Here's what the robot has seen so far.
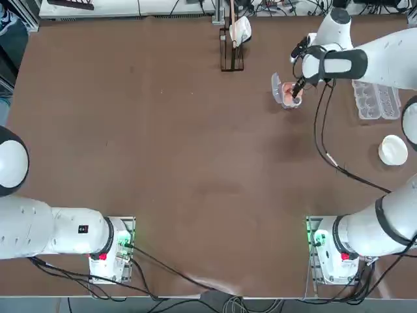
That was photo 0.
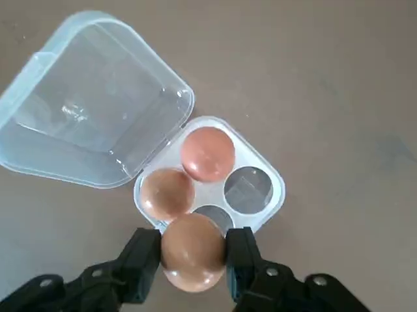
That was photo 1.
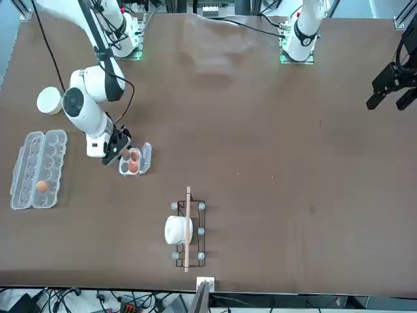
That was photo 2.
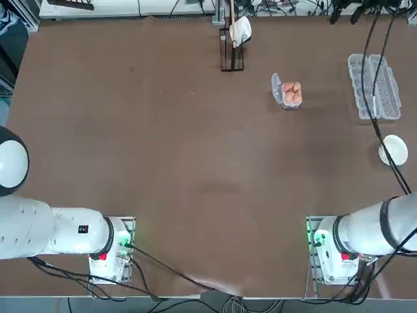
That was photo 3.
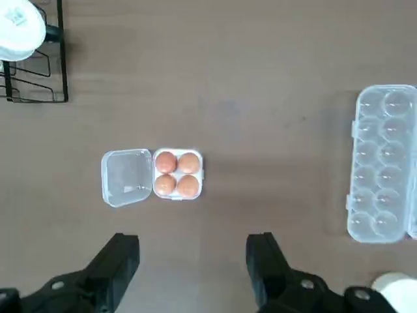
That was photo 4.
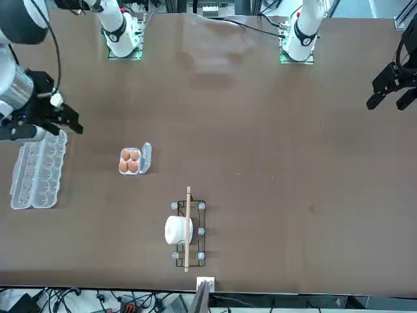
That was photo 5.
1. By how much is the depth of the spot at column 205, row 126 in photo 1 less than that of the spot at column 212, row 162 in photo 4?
34 centimeters
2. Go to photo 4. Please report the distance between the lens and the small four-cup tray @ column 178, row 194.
52 centimeters
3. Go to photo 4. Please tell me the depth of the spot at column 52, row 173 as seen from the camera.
57 centimeters
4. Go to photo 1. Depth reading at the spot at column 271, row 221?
24 centimeters
